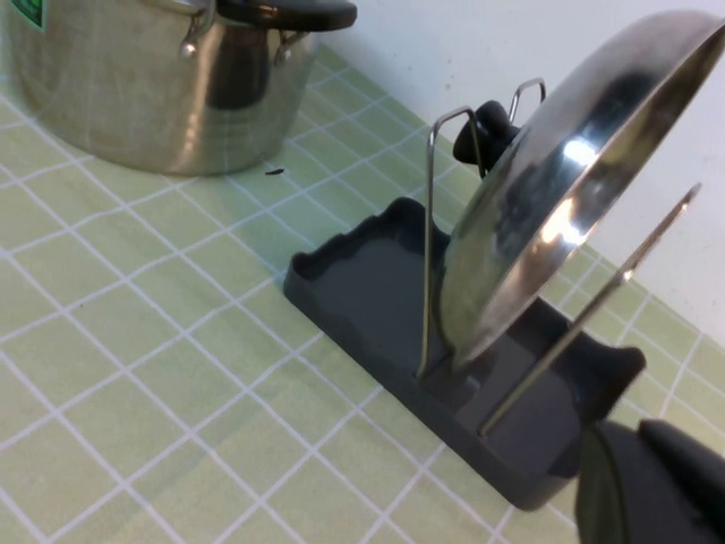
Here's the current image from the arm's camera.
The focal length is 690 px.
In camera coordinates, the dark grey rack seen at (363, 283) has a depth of 46.7cm.
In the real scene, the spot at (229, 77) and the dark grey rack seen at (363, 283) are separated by 15.7cm, point to point.
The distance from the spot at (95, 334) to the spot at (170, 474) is 8.9cm.
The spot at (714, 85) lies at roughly 49.0cm from the camera.
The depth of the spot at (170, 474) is 33.1cm.
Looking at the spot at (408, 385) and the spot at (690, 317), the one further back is the spot at (690, 317).
